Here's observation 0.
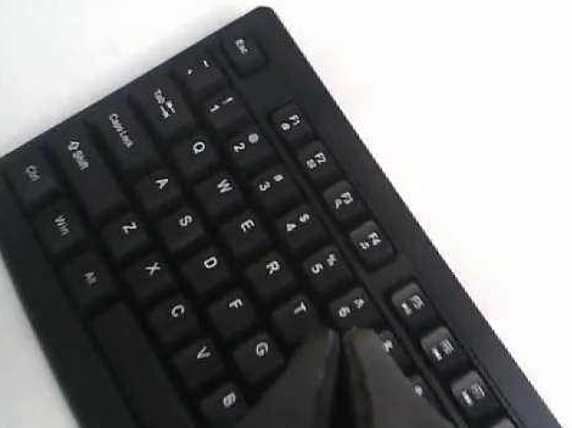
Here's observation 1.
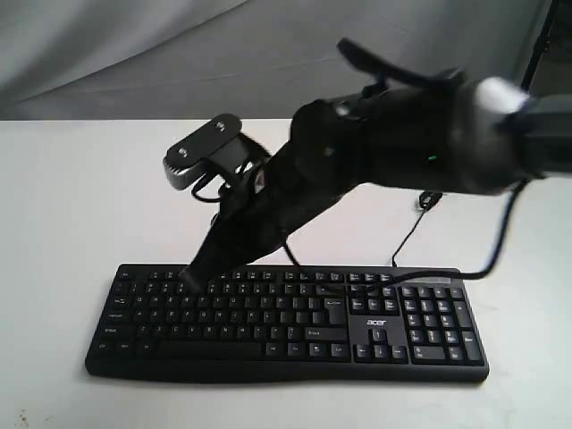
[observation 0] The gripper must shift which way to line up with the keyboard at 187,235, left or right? Left
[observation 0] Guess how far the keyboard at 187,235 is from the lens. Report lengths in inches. About 8.7 inches
